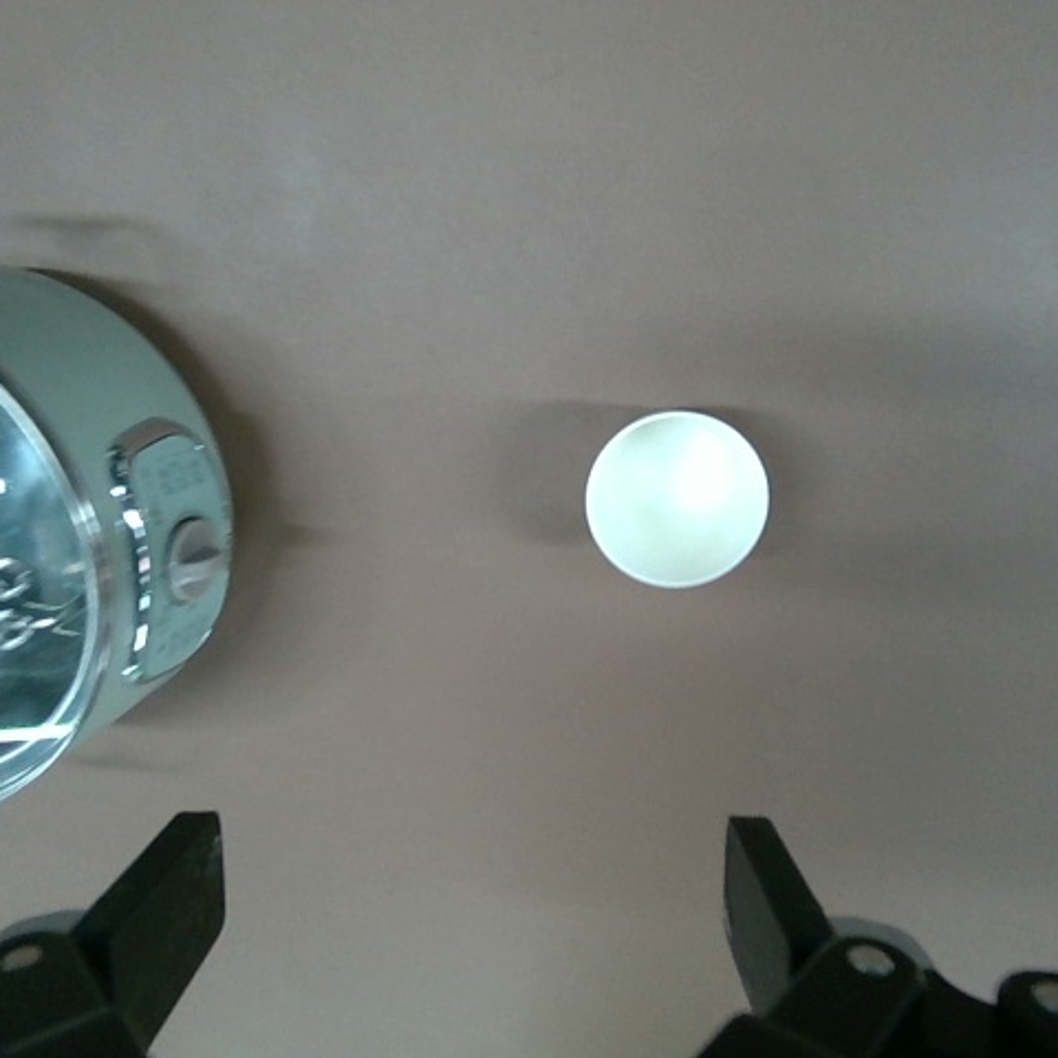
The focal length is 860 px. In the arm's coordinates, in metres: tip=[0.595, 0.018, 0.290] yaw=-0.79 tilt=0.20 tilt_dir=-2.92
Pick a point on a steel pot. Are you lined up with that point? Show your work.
Steel pot: at (58, 400)
Going straight down, the gripper lands at: (567, 513)
Gap right in the picture ≈ -0.201 m
Gap up in the picture ≈ 0.071 m
Picture right, in the arm's axes = (cos(yaw), sin(yaw)) = (cos(-0.79), sin(-0.79)) = (0.704, -0.710)
Picture up, in the arm's axes = (-sin(yaw), cos(yaw)) = (0.710, 0.704)
Move = gap right × picture right + gap up × picture up = -0.201 × (0.704, -0.710) + 0.071 × (0.710, 0.704) = (-0.091, 0.193) m
Target = tip + move = (0.595, 0.018) + (-0.091, 0.193) = (0.504, 0.211) m
Length of the move = √((-0.091)² + 0.193²) = 0.213 m
Lined up (within 0.02 m)? 0.213 ≥ 0.02, so no
